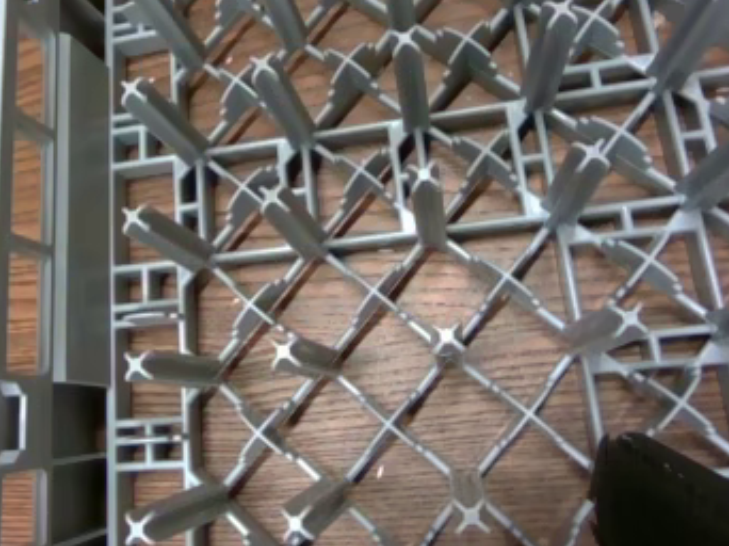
Input: Which way should I jog the tool to line it up with the grey dish rack @ (655,97), left or right?
Output: right
Input: how far till the fingertips are even with the grey dish rack @ (655,97)
Answer in cm. Leave out the unit.
Output: 21.7
